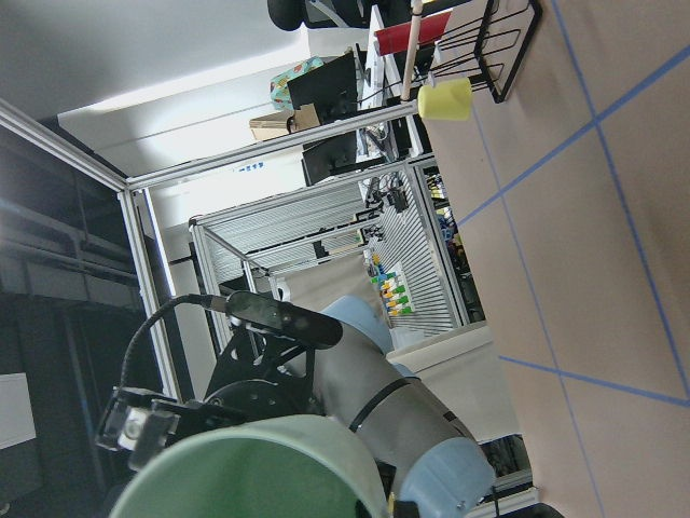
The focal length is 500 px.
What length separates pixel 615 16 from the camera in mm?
513

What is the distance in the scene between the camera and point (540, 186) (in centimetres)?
78.1

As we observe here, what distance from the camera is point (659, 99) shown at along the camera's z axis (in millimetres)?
481

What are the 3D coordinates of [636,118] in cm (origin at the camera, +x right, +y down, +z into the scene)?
(30.5, -14.5, 51.8)

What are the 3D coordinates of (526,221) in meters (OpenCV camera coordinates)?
(0.315, -0.062, 0.863)

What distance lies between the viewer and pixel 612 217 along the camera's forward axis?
613 millimetres

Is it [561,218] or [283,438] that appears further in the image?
[561,218]

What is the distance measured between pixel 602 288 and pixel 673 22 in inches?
13.97

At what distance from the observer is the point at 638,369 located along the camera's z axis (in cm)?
65.4

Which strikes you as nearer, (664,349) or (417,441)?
(417,441)

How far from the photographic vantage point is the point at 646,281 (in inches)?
23.00

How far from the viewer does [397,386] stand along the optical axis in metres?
0.41

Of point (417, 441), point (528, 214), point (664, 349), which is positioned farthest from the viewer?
point (528, 214)

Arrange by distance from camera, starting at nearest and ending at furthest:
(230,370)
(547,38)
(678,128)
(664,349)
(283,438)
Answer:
(283,438) < (230,370) < (678,128) < (664,349) < (547,38)

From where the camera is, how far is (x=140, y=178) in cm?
132.6

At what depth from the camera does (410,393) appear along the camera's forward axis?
1.312 ft

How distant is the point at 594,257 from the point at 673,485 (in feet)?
1.02

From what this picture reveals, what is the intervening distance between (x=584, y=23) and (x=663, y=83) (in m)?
0.14

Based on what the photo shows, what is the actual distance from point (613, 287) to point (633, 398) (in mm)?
163

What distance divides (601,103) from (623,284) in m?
0.23

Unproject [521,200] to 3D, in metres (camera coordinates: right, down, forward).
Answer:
(0.304, -0.098, 0.858)

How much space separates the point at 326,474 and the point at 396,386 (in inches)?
8.63

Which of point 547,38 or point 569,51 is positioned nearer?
point 569,51
